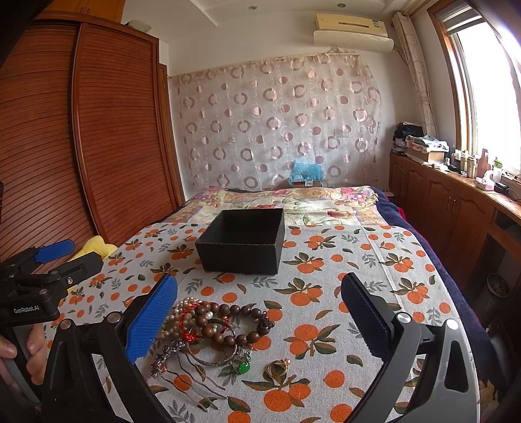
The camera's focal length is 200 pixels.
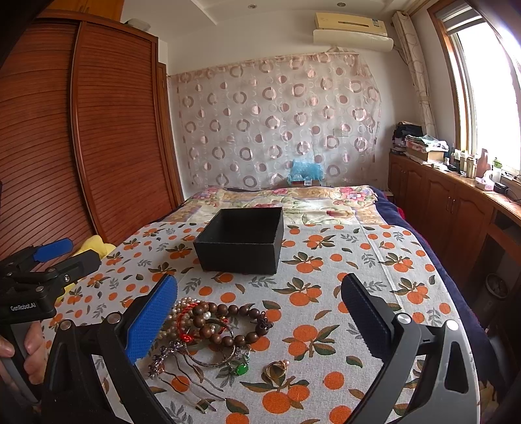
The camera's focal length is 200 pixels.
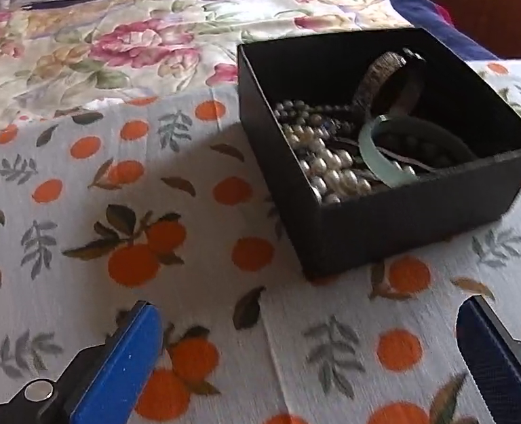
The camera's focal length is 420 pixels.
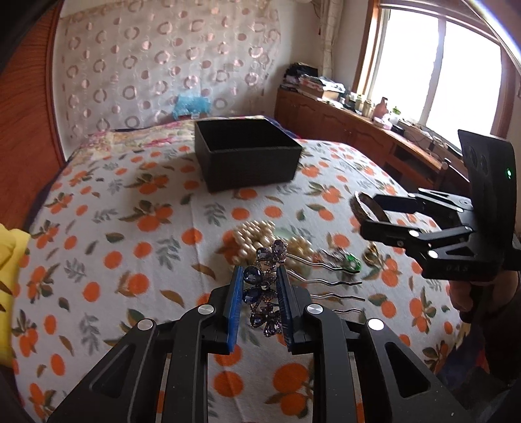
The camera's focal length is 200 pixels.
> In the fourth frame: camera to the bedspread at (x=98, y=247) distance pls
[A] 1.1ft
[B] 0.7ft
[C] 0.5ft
[C] 0.5ft
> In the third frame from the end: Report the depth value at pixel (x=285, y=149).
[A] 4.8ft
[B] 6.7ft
[B] 6.7ft
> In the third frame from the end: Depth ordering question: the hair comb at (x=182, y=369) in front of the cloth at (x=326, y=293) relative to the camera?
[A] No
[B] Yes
[B] Yes
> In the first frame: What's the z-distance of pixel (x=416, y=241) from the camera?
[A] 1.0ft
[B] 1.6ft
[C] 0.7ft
[A] 1.0ft
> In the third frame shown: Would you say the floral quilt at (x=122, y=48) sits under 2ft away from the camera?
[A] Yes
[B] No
[B] No
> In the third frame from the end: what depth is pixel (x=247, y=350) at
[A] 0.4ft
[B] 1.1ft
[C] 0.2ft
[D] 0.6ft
[D] 0.6ft
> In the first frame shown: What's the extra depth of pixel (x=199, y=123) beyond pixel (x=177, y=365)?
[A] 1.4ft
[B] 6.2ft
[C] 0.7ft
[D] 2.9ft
[B] 6.2ft
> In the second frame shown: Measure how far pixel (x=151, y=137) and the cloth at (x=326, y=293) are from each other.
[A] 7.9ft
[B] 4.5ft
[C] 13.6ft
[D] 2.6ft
[B] 4.5ft
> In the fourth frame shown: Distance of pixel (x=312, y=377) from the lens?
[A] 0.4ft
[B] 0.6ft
[A] 0.4ft
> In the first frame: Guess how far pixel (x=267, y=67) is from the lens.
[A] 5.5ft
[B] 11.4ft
[A] 5.5ft
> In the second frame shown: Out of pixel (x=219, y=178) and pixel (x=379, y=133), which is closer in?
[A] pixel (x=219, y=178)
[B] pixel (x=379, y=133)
[B] pixel (x=379, y=133)
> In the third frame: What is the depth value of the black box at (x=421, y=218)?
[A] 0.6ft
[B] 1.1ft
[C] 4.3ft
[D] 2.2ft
[A] 0.6ft
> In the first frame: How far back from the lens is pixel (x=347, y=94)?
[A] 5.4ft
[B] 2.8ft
[A] 5.4ft
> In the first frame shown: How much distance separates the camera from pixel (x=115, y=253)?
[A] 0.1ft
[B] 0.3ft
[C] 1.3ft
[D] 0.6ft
[C] 1.3ft
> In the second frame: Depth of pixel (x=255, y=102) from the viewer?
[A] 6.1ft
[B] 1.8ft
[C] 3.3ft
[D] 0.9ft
[A] 6.1ft
